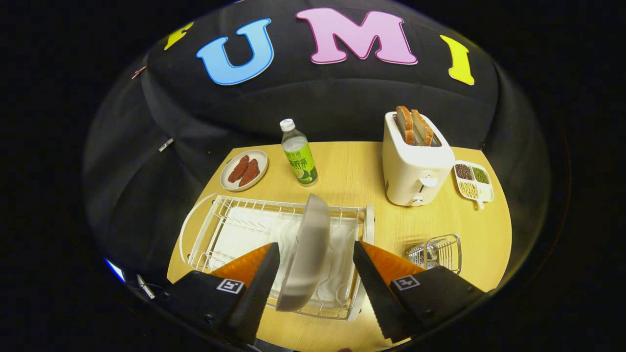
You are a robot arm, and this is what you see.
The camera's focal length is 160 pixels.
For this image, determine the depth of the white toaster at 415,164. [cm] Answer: ~23.2 centimeters.
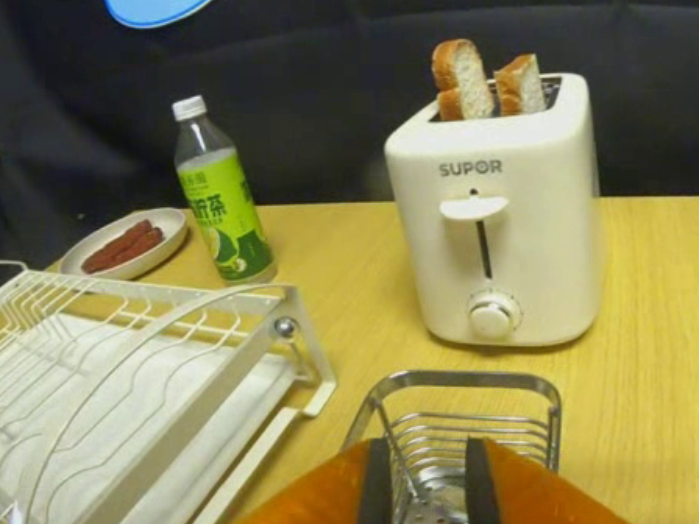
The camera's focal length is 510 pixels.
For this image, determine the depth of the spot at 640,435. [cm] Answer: ~22.5 centimeters.
